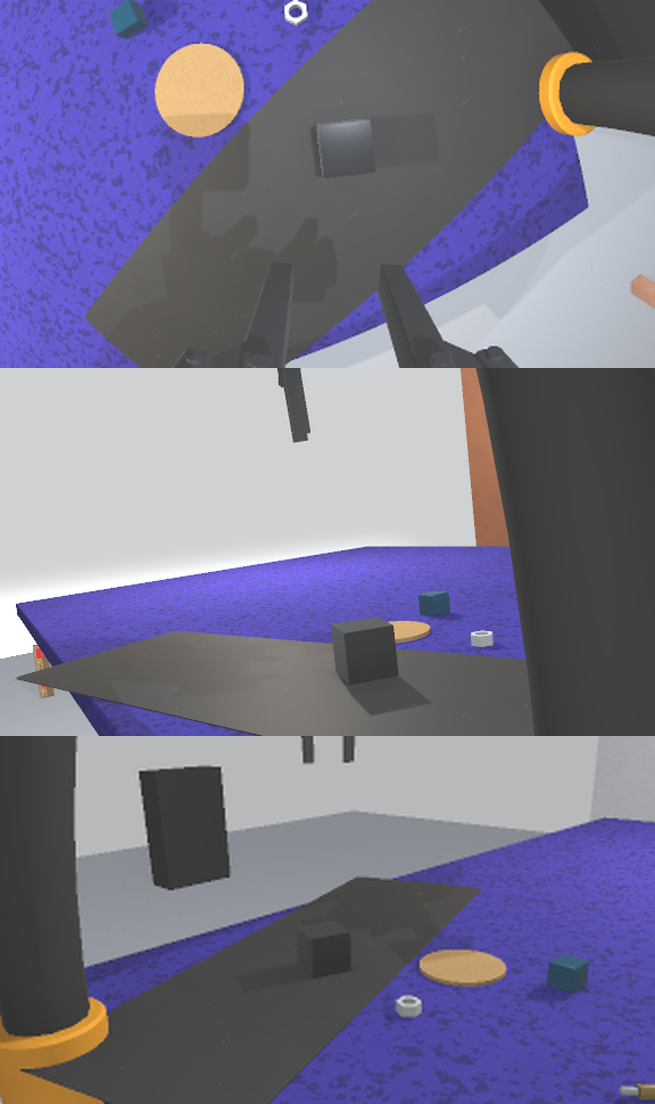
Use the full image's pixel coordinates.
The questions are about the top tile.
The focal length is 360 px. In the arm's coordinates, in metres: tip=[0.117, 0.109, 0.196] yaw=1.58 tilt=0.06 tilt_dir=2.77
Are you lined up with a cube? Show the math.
Cube: pixel (346, 148)
Going straight down, the gripper lands at: (318, 177)
Error right in the image ≈ 0.019 m
Error up in the image ≈ 0.032 m
Image right, in the arm's axes = (cos(yaw), sin(yaw)) = (cos(1.58), sin(1.58)) = (-0.009, 1.000)
Image up, in the arm's axes = (-sin(yaw), cos(yaw)) = (-1.000, -0.009)
Move = error right · image right + error up · image up = 0.019 · (-0.009, 1.000) + 0.032 · (-1.000, -0.009) = (-0.032, 0.019) m
Goal = tip + move = (0.117, 0.109) + (-0.032, 0.019) = (0.085, 0.128) m
Distance to move = √((-0.032)² + 0.019²) = 0.037 m
Lined up (within 0.02 m)? 0.037 ≥ 0.02, so no
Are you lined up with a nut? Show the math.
Nut: pixel (295, 5)
Going straight down, the gripper lands at: (318, 177)
Error right in the image ≈ -0.026 m
Error up in the image ≈ 0.155 m
Image right, in the arm's axes = (cos(yaw), sin(yaw)) = (cos(1.58), sin(1.58)) = (-0.009, 1.000)
Image up, in the arm's axes = (-sin(yaw), cos(yaw)) = (-1.000, -0.009)
Move = error right · image right + error up · image up = -0.026 · (-0.009, 1.000) + 0.155 · (-1.000, -0.009) = (-0.155, -0.027) m
Goal = tip + move = (0.117, 0.109) + (-0.155, -0.027) = (-0.038, 0.082) m
Distance to move = √((-0.155)² + (-0.027)²) = 0.157 m
Lined up (within 0.02 m)? 0.157 ≥ 0.02, so no
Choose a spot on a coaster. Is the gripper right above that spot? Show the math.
Coaster: pixel (198, 90)
Going straight down, the gripper lands at: (318, 177)
Error right in the image ≈ -0.111 m
Error up in the image ≈ 0.078 m
Image right, in the arm's axes = (cos(yaw), sin(yaw)) = (cos(1.58), sin(1.58)) = (-0.009, 1.000)
Image up, in the arm's axes = (-sin(yaw), cos(yaw)) = (-1.000, -0.009)
Move = error right · image right + error up · image up = -0.111 · (-0.009, 1.000) + 0.078 · (-1.000, -0.009) = (-0.077, -0.112) m
Goal = tip + move = (0.117, 0.109) + (-0.077, -0.112) = (0.040, -0.003) m
Distance to move = √((-0.077)² + (-0.112)²) = 0.136 m
Lined up (within 0.02 m)? 0.136 ≥ 0.02, so no
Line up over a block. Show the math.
Block: pixel (127, 19)
Going straight down, the gripper lands at: (318, 177)
Error right in the image ≈ -0.178 m
Error up in the image ≈ 0.144 m
Image right, in the arm's axes = (cos(yaw), sin(yaw)) = (cos(1.58), sin(1.58)) = (-0.009, 1.000)
Image up, in the arm's axes = (-sin(yaw), cos(yaw)) = (-1.000, -0.009)
Move = error right · image right + error up · image up = -0.178 · (-0.009, 1.000) + 0.144 · (-1.000, -0.009) = (-0.142, -0.179) m
Goal = tip + move = (0.117, 0.109) + (-0.142, -0.179) = (-0.025, -0.070) m
Distance to move = √((-0.142)² + (-0.179)²) = 0.228 m
Lined up to begin with (within 0.02 m)? 0.228 ≥ 0.02, so no
